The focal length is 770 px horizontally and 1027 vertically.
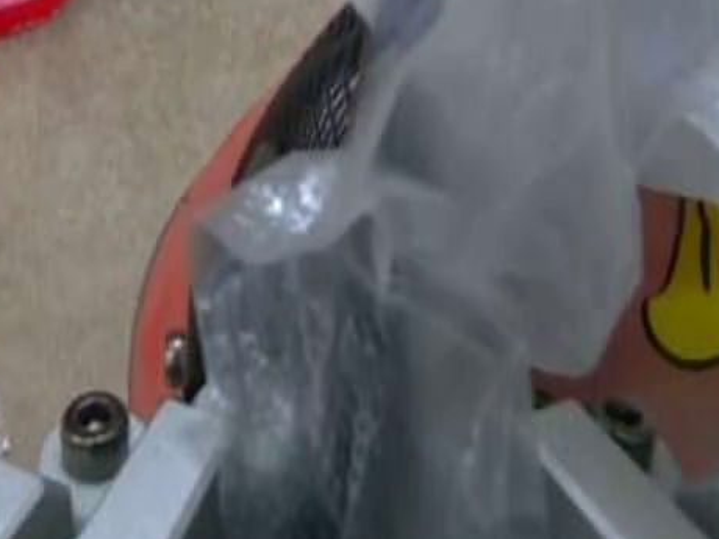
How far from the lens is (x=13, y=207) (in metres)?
0.470

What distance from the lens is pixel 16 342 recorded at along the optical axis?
0.448 m

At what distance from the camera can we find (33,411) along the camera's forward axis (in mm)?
441

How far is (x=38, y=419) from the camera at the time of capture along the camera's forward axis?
1.442 feet

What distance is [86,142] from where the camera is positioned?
503 millimetres

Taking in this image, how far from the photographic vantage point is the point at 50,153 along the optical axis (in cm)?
49.1

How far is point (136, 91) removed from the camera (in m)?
0.530

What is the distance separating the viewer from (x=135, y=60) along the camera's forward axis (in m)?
0.537

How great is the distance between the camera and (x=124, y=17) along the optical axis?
0.543 metres
